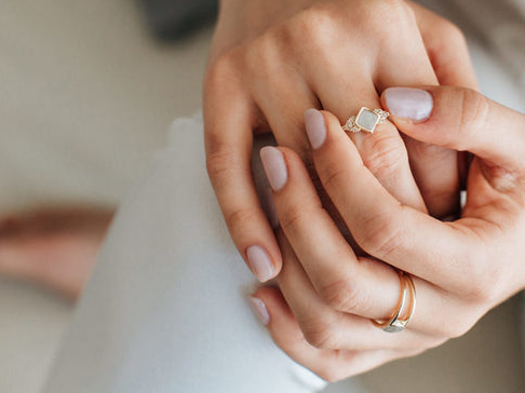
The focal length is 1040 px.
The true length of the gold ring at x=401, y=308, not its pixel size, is 1.8cm.
